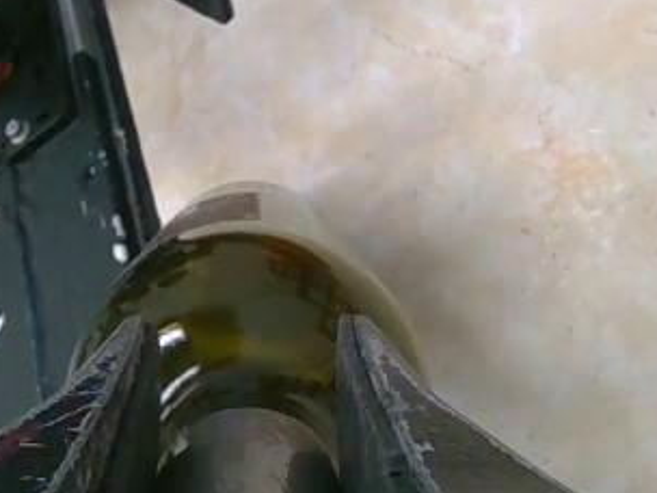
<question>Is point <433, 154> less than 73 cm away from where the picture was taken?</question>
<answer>yes</answer>
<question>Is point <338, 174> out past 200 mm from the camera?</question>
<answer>yes</answer>
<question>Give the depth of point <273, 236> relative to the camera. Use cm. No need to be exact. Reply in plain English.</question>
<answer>Measured from the camera, point <273, 236> is 19 cm away.</answer>
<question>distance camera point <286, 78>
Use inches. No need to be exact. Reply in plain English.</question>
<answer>The z-distance from the camera to point <286, 78> is 17 in.</answer>
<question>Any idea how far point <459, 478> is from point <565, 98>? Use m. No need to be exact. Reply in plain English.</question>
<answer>distance from point <459, 478> to point <565, 98> is roughly 0.29 m</answer>
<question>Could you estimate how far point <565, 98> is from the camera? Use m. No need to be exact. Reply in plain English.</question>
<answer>From the viewpoint of this photo, point <565, 98> is 0.36 m away.</answer>
